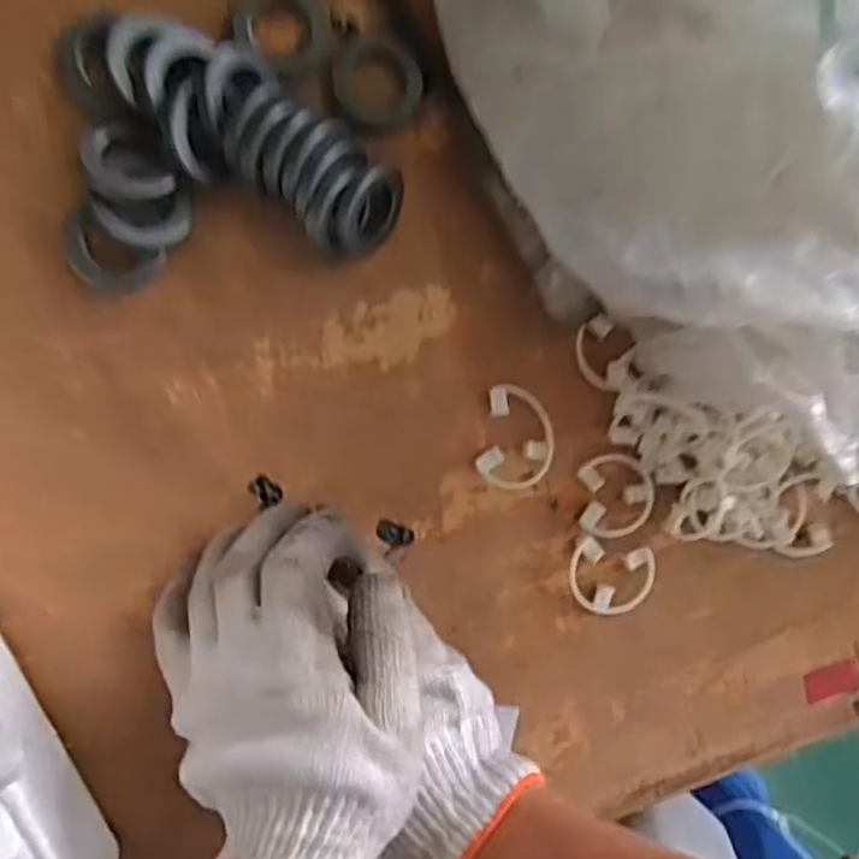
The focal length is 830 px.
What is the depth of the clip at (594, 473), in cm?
43.2
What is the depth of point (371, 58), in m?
0.38
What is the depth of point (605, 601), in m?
0.43
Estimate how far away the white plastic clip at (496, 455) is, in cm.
42.1
